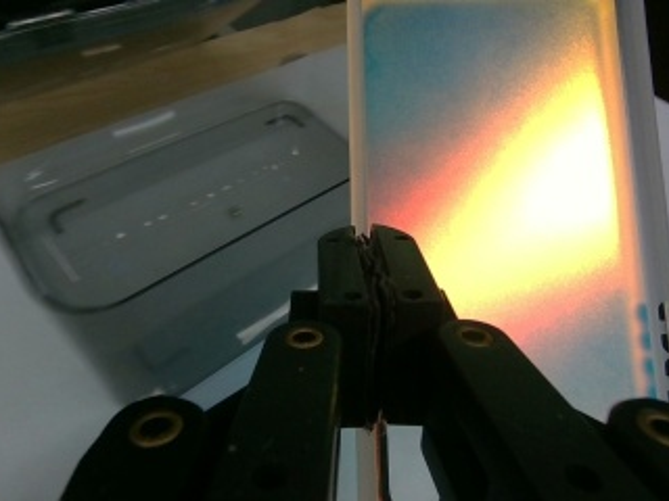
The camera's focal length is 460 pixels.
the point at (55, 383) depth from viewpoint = 21.3 cm
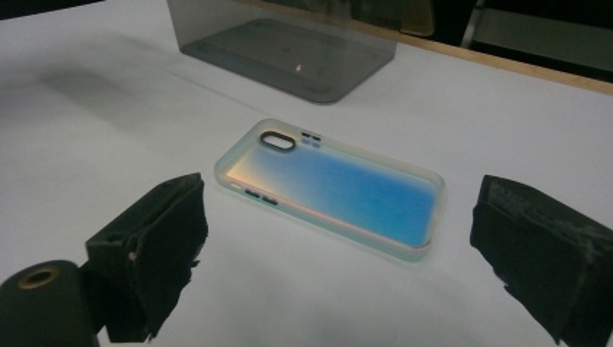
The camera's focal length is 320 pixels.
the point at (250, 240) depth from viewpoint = 18.4 cm
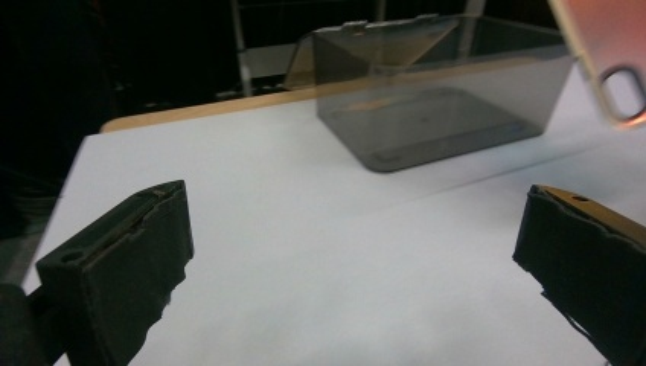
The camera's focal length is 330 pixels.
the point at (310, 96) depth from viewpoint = 50.0 cm
